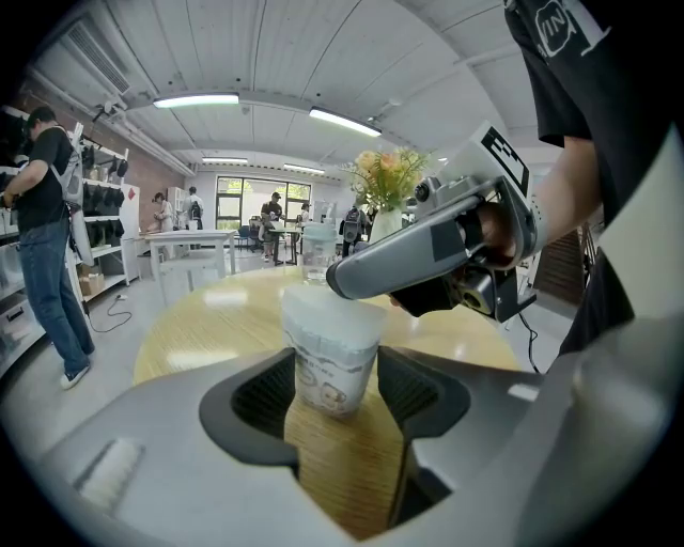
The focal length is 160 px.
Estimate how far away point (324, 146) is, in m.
3.472
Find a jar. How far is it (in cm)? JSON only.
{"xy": [319, 239], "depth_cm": 40.1}
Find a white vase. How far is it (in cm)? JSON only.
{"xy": [388, 221], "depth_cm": 31.0}
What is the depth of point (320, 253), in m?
0.408
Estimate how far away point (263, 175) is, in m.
4.804
